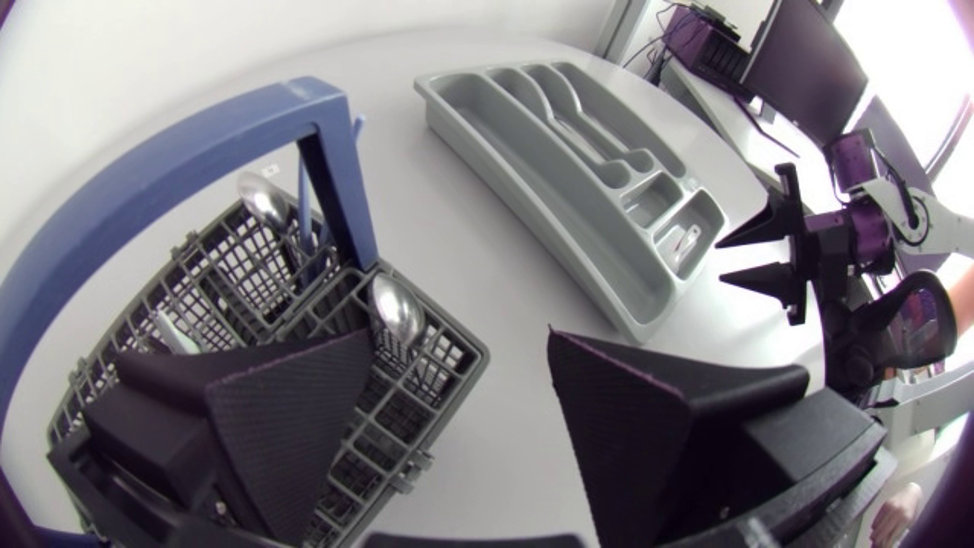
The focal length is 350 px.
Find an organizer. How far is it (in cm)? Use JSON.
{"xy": [594, 181], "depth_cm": 32.5}
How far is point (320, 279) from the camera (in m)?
0.137
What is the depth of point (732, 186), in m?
0.510
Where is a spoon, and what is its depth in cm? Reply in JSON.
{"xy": [397, 306], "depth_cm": 13.0}
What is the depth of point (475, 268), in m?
0.297
